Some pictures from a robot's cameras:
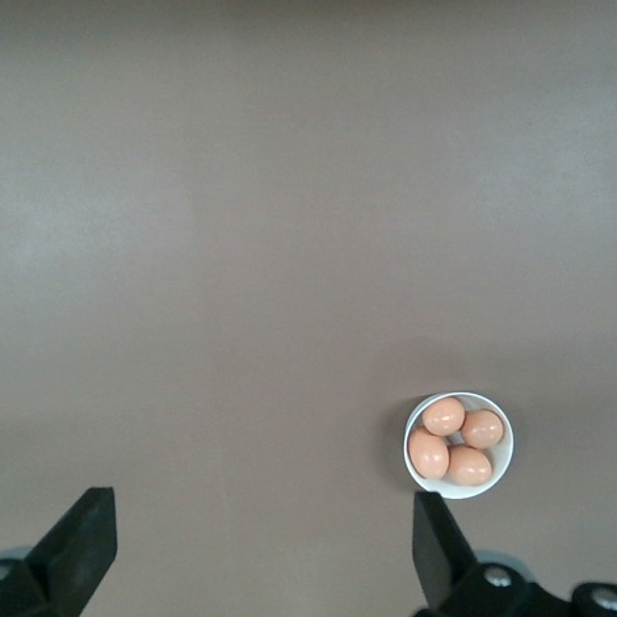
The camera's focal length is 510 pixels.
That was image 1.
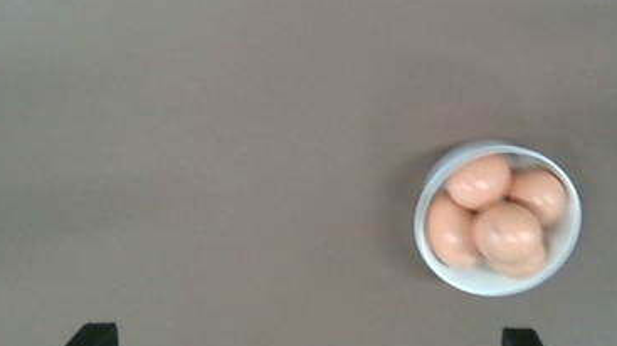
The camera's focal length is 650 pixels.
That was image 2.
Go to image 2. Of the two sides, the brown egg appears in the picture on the right.
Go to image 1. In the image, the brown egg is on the right.
